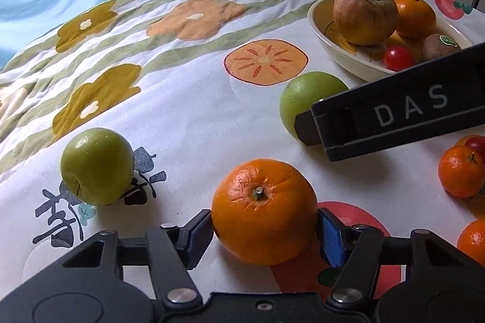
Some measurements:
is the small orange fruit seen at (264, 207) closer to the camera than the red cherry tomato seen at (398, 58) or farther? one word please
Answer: closer
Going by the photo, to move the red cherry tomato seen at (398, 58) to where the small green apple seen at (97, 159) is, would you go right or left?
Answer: left
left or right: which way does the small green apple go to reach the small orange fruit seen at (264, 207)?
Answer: right
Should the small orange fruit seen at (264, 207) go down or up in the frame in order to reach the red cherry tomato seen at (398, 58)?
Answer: up
